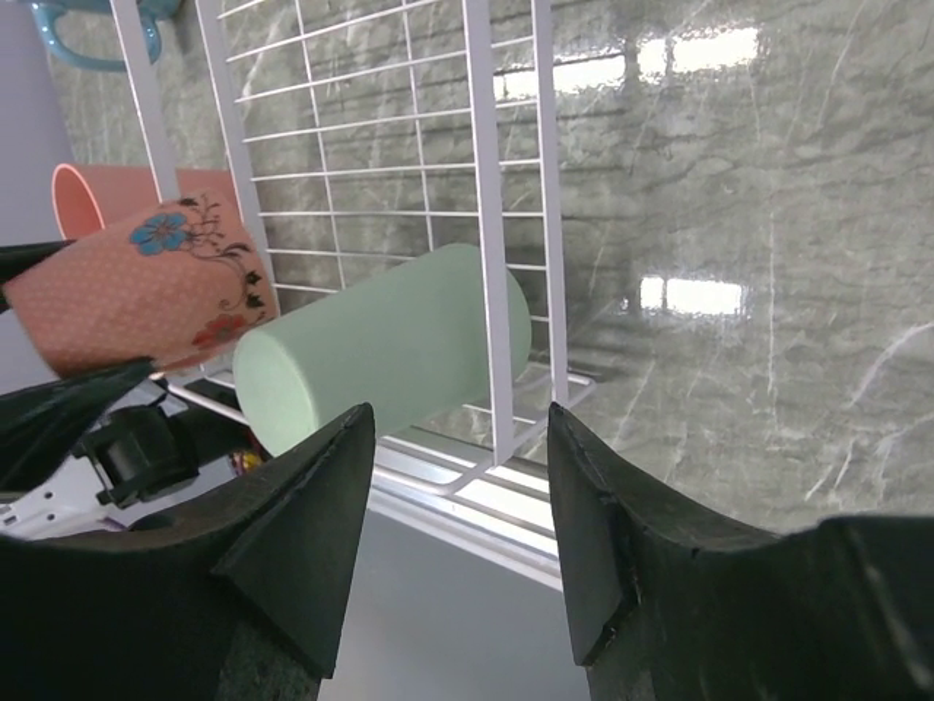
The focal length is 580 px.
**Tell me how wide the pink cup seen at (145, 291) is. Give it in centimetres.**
7.3 cm

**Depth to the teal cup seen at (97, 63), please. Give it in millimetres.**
446 mm

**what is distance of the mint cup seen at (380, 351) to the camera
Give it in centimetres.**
24.0 cm

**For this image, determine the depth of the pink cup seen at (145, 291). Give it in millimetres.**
261 mm

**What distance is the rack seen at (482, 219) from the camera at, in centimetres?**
22.7 cm

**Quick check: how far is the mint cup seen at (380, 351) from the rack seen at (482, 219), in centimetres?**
6.9 cm

